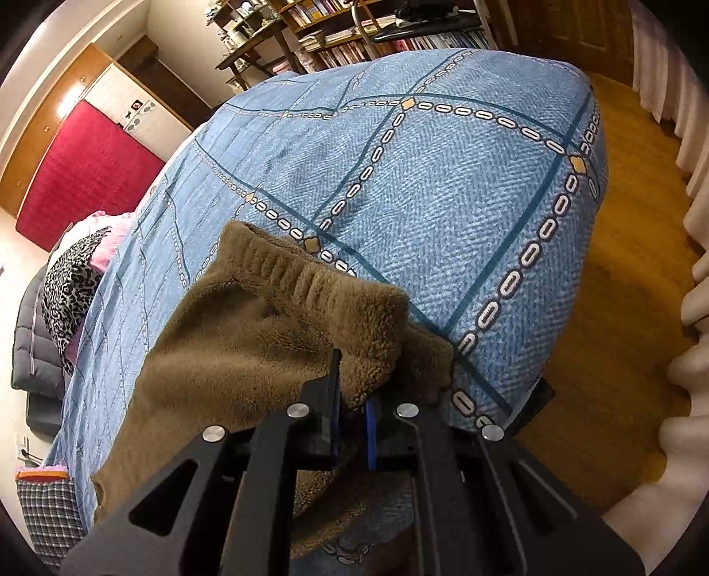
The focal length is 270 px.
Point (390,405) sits 3.3 inches from the camera.
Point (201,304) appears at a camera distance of 6.4 inches.
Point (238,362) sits 5.1 inches from the camera.
